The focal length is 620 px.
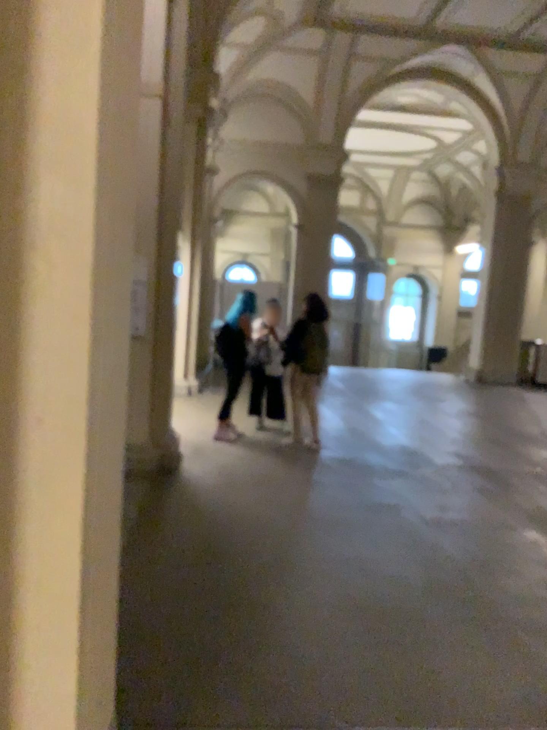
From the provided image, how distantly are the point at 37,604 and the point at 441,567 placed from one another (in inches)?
116

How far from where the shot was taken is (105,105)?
1.30 m

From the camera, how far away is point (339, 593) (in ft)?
10.9

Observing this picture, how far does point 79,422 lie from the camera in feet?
4.22

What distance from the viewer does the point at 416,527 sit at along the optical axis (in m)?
4.37

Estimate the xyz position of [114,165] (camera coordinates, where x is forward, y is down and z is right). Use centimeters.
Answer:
(141, -45, -37)

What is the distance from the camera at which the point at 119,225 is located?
1553 mm

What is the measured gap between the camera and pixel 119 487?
180 cm

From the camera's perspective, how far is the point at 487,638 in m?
2.96

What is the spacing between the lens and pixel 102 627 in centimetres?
169

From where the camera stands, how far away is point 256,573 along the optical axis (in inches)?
137

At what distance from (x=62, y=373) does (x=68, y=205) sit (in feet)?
1.12

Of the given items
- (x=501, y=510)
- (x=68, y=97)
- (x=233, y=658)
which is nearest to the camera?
(x=68, y=97)

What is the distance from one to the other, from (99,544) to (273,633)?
1.55 metres

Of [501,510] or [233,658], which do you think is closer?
[233,658]

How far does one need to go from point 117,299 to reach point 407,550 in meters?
3.01

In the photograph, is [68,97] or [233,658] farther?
[233,658]

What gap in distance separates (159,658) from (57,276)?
6.45 feet

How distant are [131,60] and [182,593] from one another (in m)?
2.56

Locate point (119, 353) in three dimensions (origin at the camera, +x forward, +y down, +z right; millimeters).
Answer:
(1693, -25, -425)

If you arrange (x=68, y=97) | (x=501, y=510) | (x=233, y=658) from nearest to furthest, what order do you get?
(x=68, y=97) → (x=233, y=658) → (x=501, y=510)

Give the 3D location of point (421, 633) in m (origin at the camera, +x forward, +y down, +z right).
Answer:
(2.96, 1.30, 0.71)
